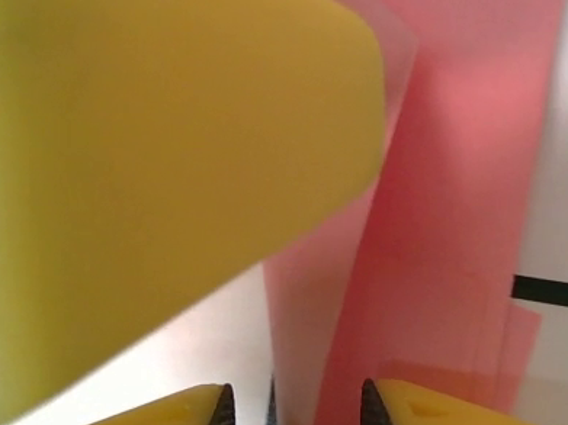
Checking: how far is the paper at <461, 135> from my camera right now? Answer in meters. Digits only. 0.102
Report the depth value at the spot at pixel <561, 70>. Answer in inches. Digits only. 3.8
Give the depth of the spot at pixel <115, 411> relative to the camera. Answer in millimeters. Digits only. 128
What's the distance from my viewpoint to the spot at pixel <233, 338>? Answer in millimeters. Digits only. 117
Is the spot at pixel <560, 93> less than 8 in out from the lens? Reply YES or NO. YES.
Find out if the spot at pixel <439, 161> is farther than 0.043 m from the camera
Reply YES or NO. YES.
